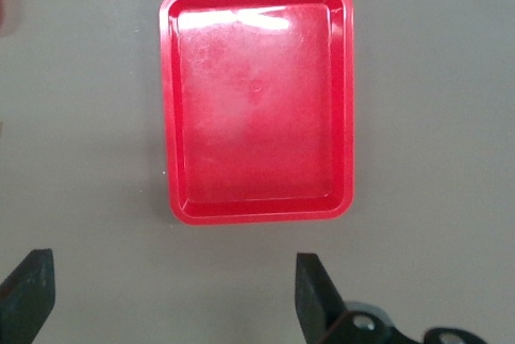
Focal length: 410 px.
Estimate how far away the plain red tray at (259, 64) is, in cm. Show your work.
True size ≈ 26.2 cm
Edge pixels: (165, 108), (353, 99)
Size in pixels = √((353 - 165)² + (108 - 99)²) = 188 px
Depth = focal length · true size / size in pixels = 410 · 26.2 / 188 = 57.1 cm
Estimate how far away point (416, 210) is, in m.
0.623
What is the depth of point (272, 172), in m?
0.614
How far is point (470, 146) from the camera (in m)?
0.611
